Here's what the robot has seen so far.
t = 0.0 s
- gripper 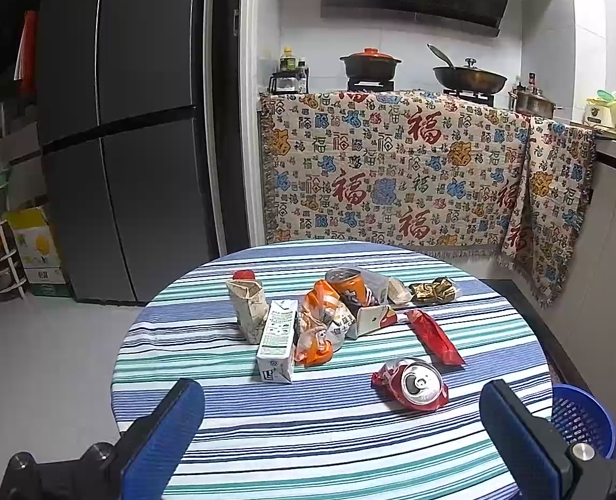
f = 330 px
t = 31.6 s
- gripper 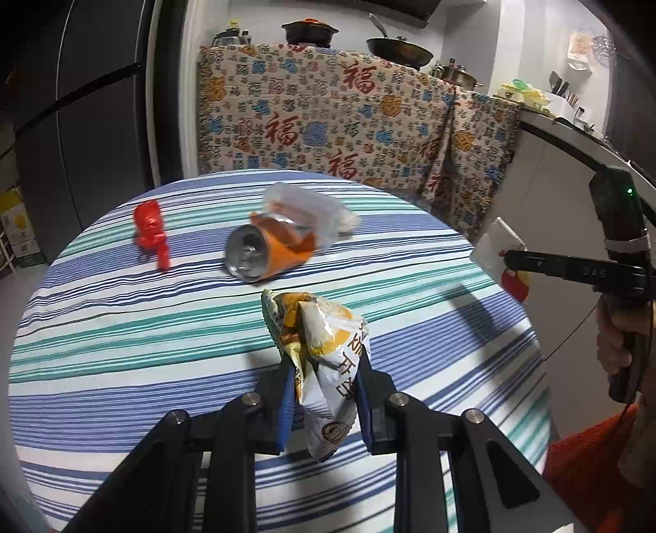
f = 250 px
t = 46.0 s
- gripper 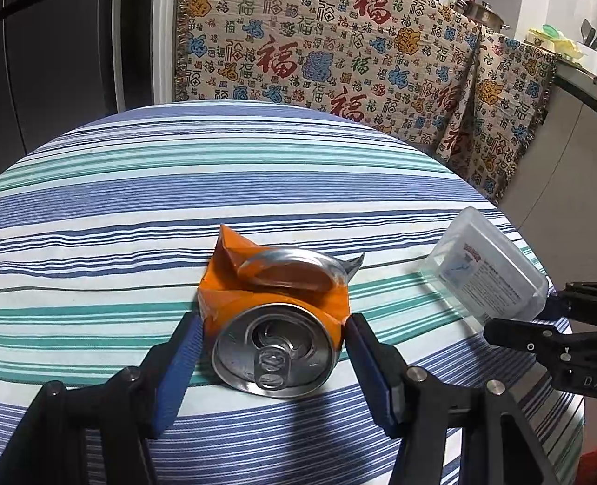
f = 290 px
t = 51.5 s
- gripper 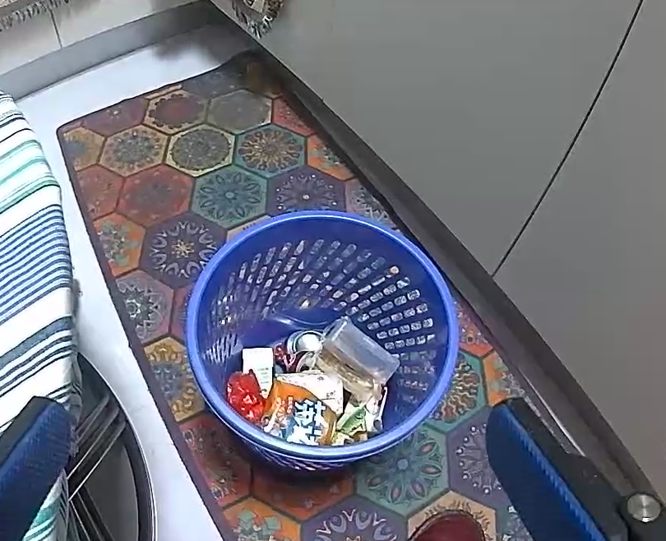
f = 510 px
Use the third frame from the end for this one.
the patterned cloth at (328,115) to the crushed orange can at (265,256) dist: 75.6 centimeters
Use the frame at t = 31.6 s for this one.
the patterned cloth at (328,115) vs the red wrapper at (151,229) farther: The patterned cloth
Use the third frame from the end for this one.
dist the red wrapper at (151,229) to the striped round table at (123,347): 13.4 centimeters
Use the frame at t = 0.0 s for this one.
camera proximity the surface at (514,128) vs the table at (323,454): The table at (323,454)
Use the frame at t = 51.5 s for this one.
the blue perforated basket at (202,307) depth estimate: 50.5 centimeters
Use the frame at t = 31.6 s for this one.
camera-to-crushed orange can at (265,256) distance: 21.5 centimeters
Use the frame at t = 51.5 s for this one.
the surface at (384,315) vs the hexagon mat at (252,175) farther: The hexagon mat at (252,175)
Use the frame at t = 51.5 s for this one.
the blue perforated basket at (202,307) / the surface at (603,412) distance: 48.6 centimeters
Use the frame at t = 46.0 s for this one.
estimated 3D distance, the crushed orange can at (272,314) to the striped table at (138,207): 15.0 centimeters
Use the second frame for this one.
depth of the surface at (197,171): 74.9 centimeters
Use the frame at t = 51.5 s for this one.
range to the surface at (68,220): 77.5 centimeters
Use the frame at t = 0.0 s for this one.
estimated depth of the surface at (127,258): 117.5 centimeters
